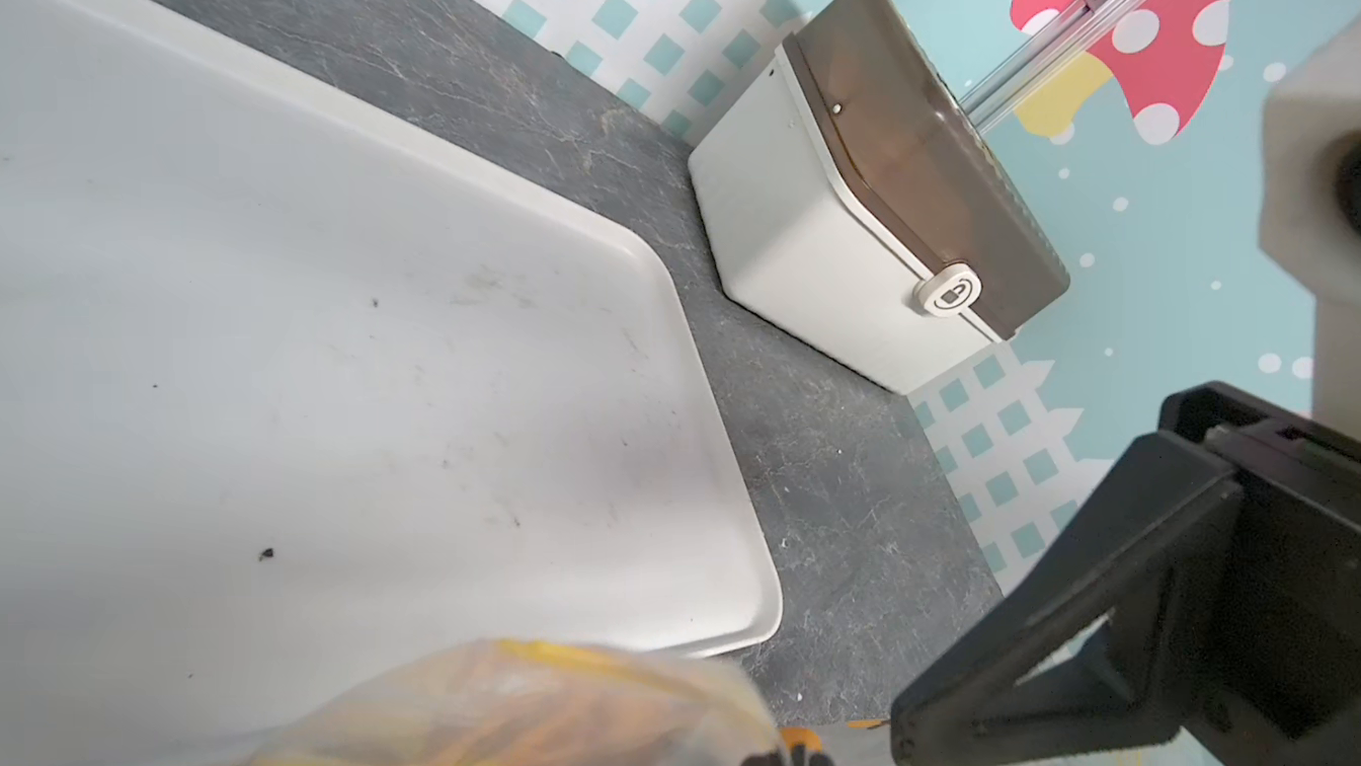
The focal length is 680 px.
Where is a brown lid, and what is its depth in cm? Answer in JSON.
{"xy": [922, 171], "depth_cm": 49.8}
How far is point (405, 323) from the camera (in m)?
0.291
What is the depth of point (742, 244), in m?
0.550
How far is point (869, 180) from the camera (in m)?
0.494
